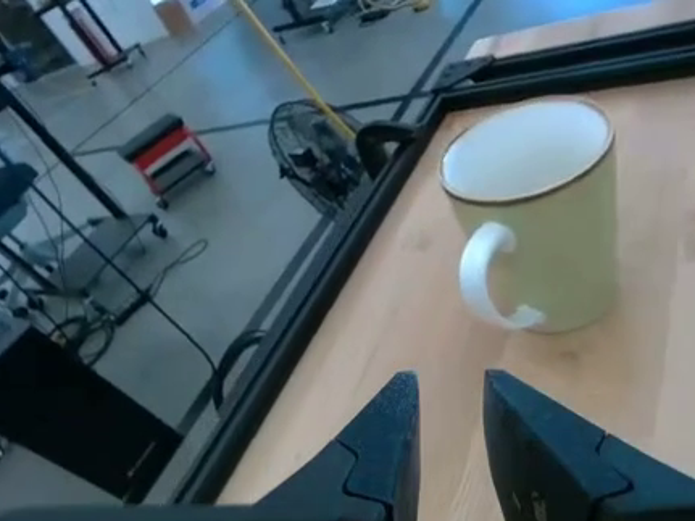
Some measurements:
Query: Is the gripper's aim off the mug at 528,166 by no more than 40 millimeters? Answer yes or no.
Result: No.
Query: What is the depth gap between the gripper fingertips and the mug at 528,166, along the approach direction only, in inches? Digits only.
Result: 7.0
